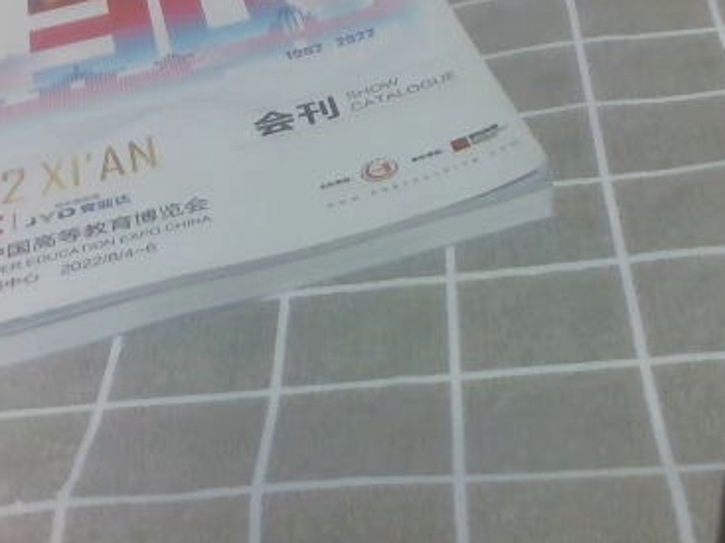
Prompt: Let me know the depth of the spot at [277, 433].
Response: 11.5 in

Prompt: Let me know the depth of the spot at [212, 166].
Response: 14.2 in

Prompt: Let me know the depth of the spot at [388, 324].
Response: 12.4 in

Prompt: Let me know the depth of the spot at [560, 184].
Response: 13.6 in

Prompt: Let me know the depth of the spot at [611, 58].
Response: 15.3 in

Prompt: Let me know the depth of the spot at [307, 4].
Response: 16.6 in

